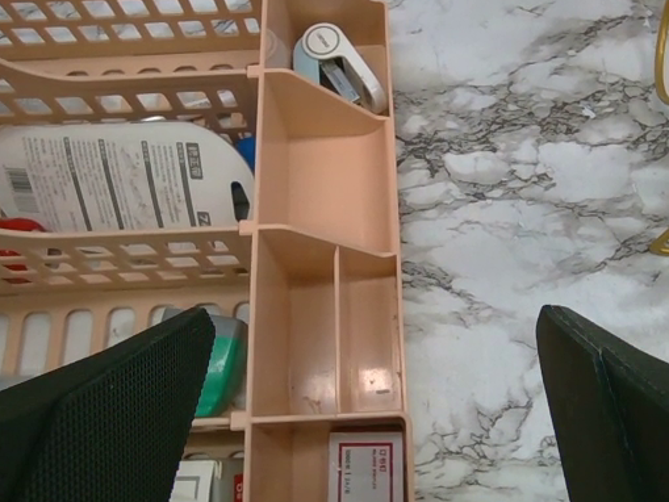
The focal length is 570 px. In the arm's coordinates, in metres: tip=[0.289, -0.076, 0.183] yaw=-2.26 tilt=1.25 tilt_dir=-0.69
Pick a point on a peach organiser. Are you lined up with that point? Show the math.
Peach organiser: at (13, 29)
Where the gripper would land if lowered vertically: (383, 395)
Offset right in the image ≈ -0.228 m
Offset up in the image ≈ 0.215 m
Image right, in the arm's axes = (cos(yaw), sin(yaw)) = (cos(-2.26), sin(-2.26)) = (-0.636, -0.772)
Image up, in the arm's axes = (-sin(yaw), cos(yaw)) = (0.772, -0.636)
Move = offset right × image right + offset up × image up = -0.228 × (-0.636, -0.772) + 0.215 × (0.772, -0.636) = (0.311, 0.039) m
New position = tip + move = (0.289, -0.076) + (0.311, 0.039) = (0.600, -0.037) m
Length of the move = √(0.311² + 0.039²) = 0.313 m
Lined up (within 0.02 m)? 0.313 ≥ 0.02, so no
